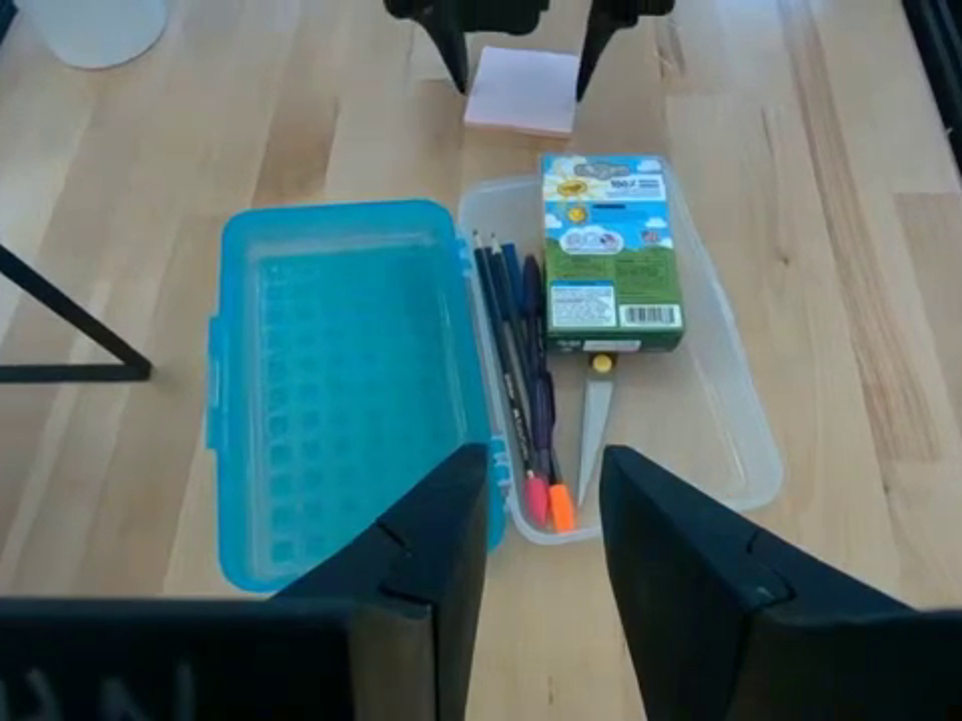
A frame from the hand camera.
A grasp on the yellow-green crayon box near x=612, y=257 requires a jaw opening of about 7 centimetres.
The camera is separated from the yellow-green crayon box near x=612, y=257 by 36 centimetres.
